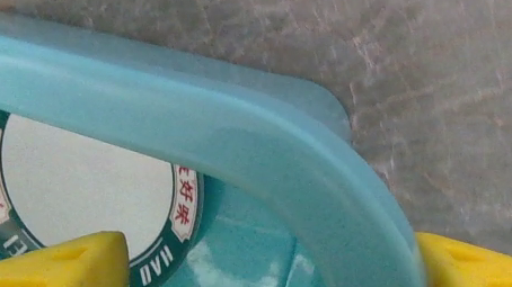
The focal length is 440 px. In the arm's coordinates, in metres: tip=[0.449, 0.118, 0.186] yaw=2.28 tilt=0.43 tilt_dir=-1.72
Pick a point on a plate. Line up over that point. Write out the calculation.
Plate: at (69, 181)
Spot straight below the gripper: (347, 113)
Gap right in the picture ≈ -0.178 m
Gap up in the picture ≈ -0.053 m
Picture right, in the arm's axes = (cos(yaw), sin(yaw)) = (cos(2.28), sin(2.28)) = (-0.651, 0.759)
Picture up, in the arm's axes = (-sin(yaw), cos(yaw)) = (-0.759, -0.651)
Move = gap right · picture right + gap up · picture up = -0.178 · (-0.651, 0.759) + (-0.053) · (-0.759, -0.651) = (0.156, -0.101) m
New position = tip + move = (0.449, 0.118) + (0.156, -0.101) = (0.605, 0.017) m
Distance to move = √(0.156² + (-0.101)²) = 0.186 m
Lined up before the move (within 0.02 m)? 0.186 ≥ 0.02, so no
